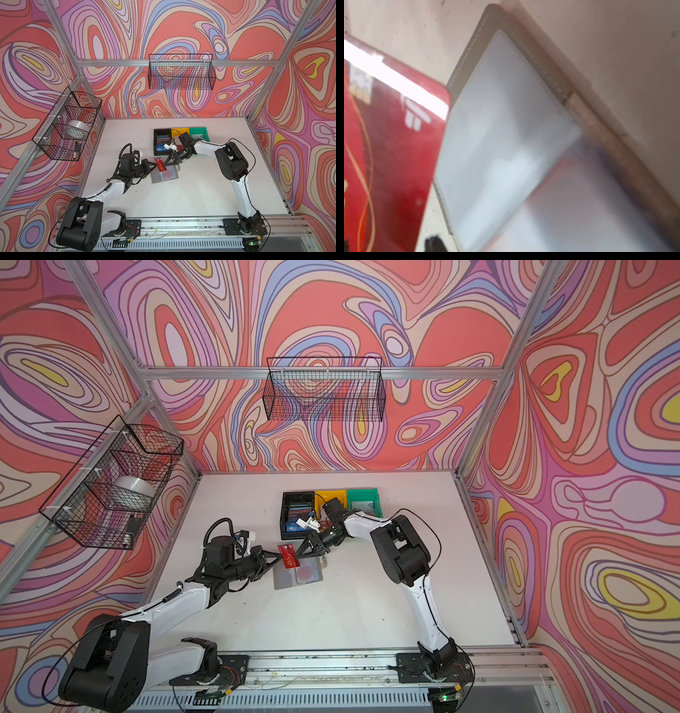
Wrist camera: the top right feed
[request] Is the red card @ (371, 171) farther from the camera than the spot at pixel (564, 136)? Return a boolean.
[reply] False
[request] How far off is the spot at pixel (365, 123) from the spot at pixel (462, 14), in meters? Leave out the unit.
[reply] 0.118
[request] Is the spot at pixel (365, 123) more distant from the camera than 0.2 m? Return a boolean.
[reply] False
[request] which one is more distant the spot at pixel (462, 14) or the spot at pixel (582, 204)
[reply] spot at pixel (462, 14)
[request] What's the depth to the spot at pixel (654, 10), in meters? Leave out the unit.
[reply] 0.117
